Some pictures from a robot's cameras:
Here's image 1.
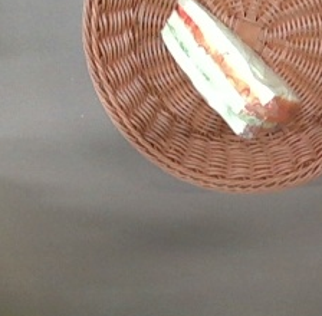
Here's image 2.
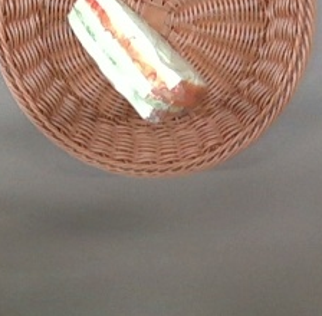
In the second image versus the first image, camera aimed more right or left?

right

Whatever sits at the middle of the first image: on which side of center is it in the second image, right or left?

left

